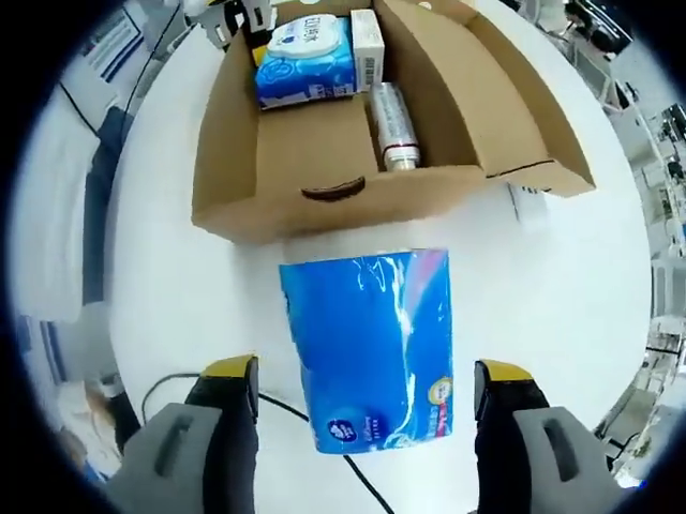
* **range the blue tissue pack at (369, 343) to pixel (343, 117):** 19.9 cm
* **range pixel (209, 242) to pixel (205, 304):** 6.0 cm
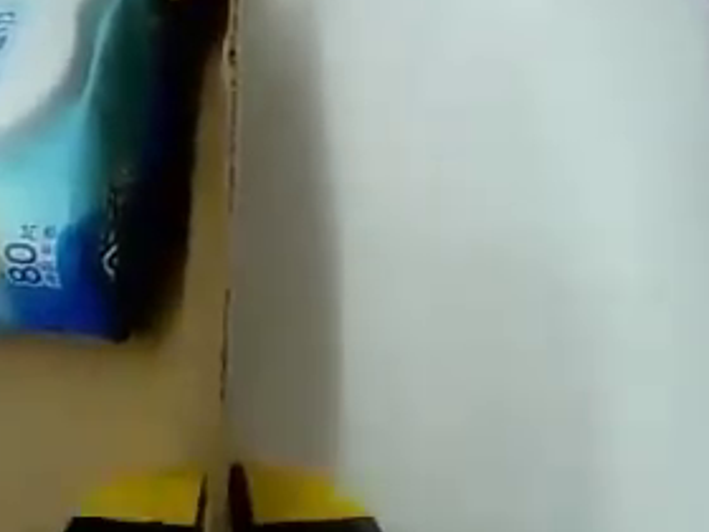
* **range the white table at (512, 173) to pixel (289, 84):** 8.3 cm
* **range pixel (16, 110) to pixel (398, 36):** 15.2 cm
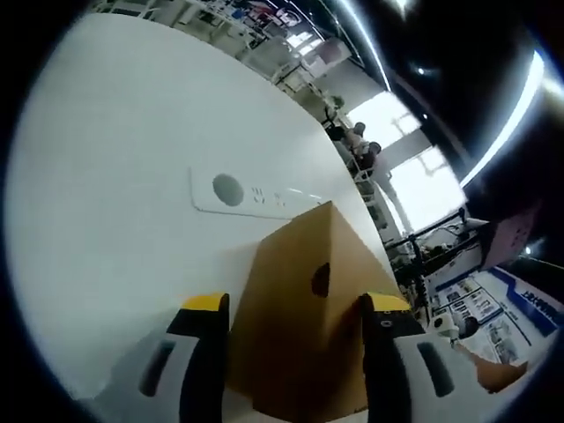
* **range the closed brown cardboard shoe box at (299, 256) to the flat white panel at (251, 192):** 13.9 cm
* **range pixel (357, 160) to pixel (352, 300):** 322.1 cm
